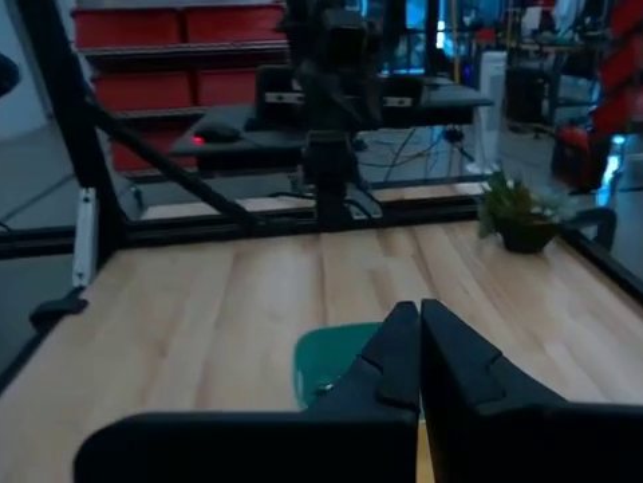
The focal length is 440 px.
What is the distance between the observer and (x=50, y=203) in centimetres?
313.0

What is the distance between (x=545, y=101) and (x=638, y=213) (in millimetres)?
2090

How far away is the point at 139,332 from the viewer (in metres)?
0.54

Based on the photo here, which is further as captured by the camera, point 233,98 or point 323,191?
point 233,98

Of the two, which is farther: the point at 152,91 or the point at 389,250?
the point at 152,91

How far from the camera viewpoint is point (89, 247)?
2.183 ft

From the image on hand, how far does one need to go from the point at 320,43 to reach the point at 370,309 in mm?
314

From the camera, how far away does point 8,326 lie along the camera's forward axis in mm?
570

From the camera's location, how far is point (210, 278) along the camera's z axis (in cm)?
64.1

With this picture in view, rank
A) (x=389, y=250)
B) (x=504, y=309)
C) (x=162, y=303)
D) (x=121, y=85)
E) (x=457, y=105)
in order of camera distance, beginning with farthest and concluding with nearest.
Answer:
(x=121, y=85) → (x=457, y=105) → (x=389, y=250) → (x=162, y=303) → (x=504, y=309)

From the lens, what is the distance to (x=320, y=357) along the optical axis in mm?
415

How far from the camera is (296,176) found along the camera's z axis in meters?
1.05

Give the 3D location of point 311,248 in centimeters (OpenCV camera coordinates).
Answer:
(-1.4, 1.2, 69.9)

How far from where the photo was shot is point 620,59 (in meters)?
2.78

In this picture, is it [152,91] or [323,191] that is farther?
[152,91]

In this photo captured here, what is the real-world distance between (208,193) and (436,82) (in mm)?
803

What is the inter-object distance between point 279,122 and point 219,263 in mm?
275

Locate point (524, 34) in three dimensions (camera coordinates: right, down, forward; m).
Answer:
(2.089, -2.135, 4.298)

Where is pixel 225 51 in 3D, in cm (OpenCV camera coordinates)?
(-50.5, -101.2, 239.2)

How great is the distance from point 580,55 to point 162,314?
4.61 m

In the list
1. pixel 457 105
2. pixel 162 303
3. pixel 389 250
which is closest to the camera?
pixel 162 303

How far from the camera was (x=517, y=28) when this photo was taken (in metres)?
4.28

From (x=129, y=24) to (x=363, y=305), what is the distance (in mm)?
2380
